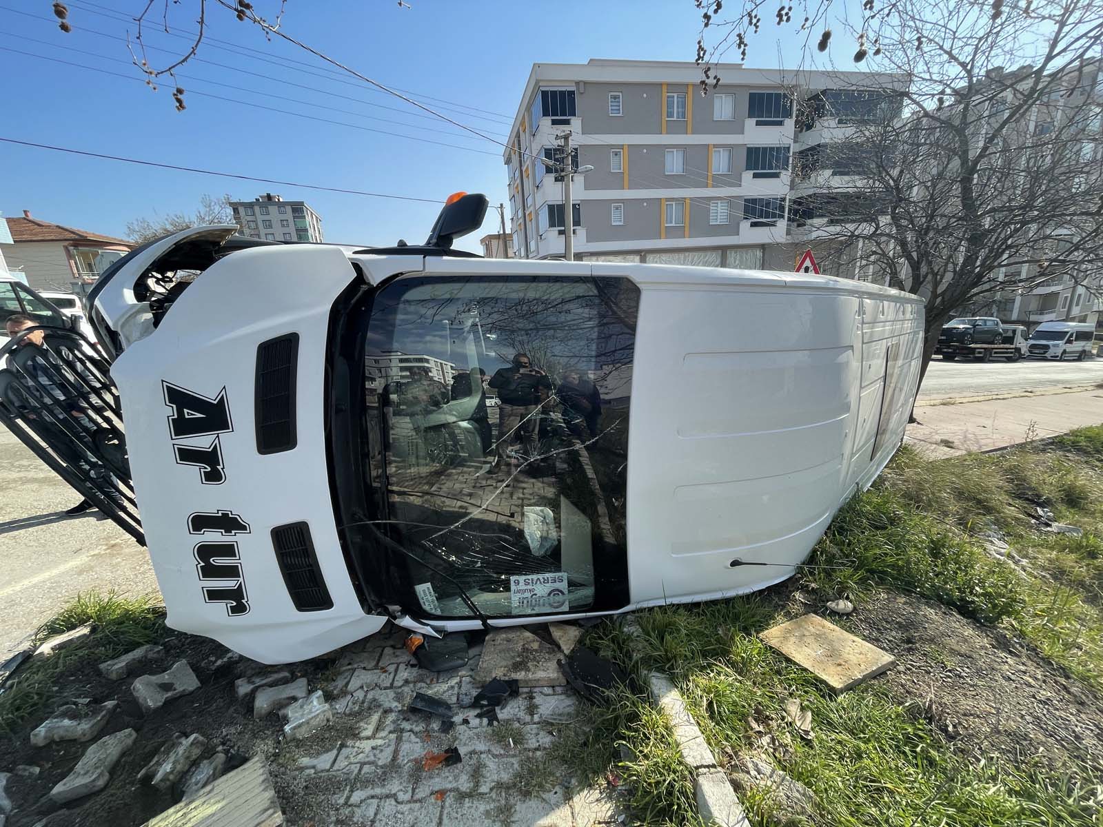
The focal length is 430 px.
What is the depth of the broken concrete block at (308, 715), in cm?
184.3
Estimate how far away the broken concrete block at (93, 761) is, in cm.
163.5
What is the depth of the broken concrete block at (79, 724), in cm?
181.1
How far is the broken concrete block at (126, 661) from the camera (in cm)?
213.1
